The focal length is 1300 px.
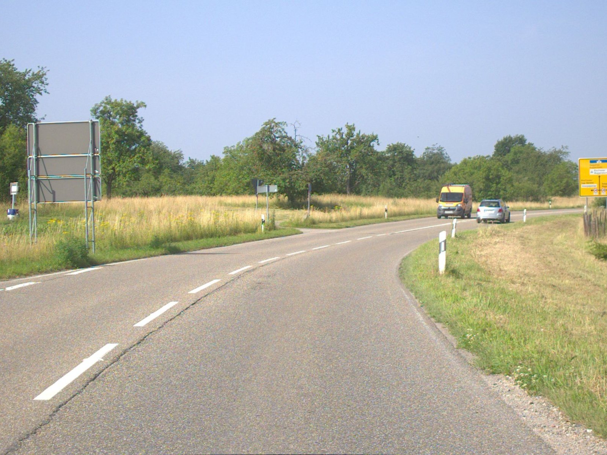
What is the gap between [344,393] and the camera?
34.6 feet

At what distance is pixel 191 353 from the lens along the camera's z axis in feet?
43.0

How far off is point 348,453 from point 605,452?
5.17 ft

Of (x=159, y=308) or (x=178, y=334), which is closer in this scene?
(x=178, y=334)

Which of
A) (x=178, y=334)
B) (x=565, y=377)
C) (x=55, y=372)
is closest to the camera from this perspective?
(x=565, y=377)

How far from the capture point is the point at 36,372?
11.6 meters

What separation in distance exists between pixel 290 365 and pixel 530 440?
4047 mm

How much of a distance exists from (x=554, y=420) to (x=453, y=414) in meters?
0.75

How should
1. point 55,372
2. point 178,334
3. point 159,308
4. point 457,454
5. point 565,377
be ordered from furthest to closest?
point 159,308, point 178,334, point 55,372, point 565,377, point 457,454

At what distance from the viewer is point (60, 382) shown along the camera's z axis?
35.5 ft

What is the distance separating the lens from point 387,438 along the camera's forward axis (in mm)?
8468

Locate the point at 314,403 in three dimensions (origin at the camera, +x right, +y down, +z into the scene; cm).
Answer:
(9, 133, 988)

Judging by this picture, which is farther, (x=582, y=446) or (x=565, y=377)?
(x=565, y=377)

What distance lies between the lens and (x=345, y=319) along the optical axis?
1707 cm

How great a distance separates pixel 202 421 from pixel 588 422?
262cm

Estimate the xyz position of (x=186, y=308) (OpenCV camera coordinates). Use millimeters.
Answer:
(-1673, 1152, 18535)

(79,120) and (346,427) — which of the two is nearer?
(346,427)

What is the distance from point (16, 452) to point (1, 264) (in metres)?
23.0

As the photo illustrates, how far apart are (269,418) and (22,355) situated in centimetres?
451

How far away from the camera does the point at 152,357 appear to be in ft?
41.8

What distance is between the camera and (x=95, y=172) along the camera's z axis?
38633mm

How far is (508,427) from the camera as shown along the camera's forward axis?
29.4ft

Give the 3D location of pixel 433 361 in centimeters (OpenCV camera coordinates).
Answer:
(126, 129, 1264)
